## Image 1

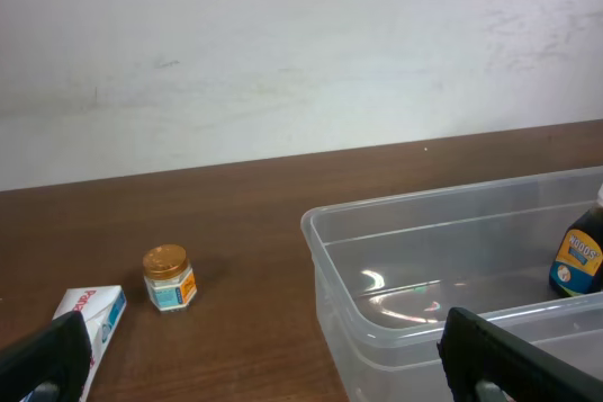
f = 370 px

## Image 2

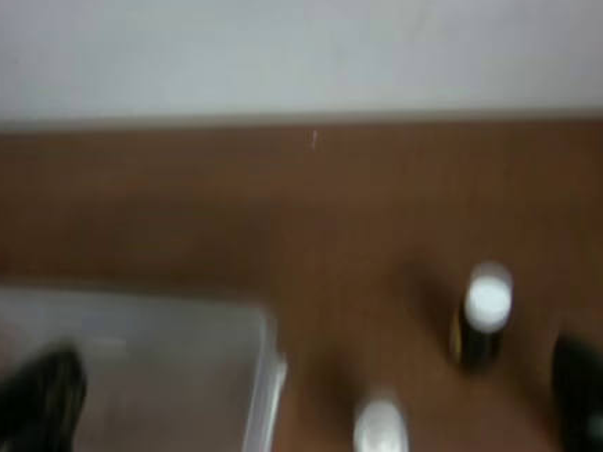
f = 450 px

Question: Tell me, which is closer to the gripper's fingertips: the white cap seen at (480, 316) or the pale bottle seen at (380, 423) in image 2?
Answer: pale bottle

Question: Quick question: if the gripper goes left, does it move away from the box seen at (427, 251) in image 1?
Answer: yep

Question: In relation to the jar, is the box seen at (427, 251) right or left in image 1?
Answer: right

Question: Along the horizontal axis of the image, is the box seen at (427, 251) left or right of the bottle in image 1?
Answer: left

